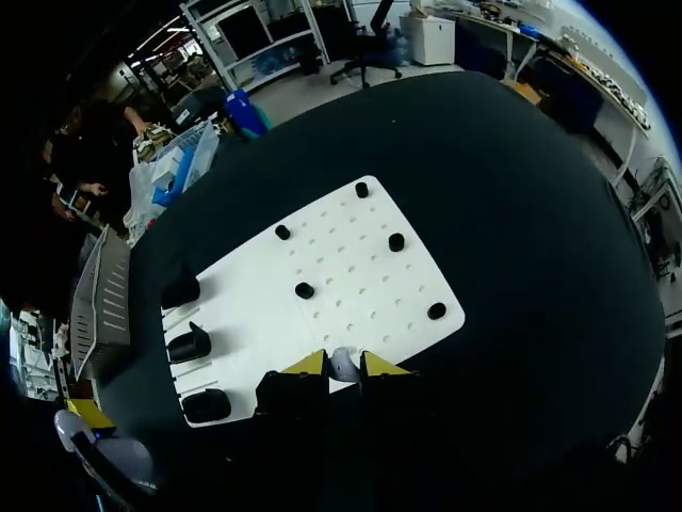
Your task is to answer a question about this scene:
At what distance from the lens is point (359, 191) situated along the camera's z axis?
0.190 meters

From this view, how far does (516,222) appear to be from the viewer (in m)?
0.164

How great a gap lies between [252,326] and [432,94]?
39.1cm

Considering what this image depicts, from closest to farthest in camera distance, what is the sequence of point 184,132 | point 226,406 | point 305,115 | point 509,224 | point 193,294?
point 226,406, point 509,224, point 193,294, point 305,115, point 184,132

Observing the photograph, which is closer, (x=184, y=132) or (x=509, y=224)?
(x=509, y=224)

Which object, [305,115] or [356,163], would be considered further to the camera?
[305,115]

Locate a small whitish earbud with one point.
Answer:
(341,362)

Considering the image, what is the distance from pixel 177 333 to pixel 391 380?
0.793 ft

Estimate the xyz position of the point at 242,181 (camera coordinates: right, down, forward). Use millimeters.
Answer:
(-136, -113, 258)

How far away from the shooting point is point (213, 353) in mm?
179

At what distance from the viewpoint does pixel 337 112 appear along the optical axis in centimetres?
27.0

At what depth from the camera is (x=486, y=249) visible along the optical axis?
164mm

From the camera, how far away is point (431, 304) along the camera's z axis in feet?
0.512

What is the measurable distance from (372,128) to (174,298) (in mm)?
299

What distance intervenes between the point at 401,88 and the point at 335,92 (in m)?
1.901

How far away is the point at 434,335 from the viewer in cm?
14.9

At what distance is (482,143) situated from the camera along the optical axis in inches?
7.93

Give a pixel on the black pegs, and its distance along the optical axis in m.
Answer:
(305, 291), 0.168 m

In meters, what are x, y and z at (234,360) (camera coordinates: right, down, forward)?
(-0.100, 0.083, 0.173)
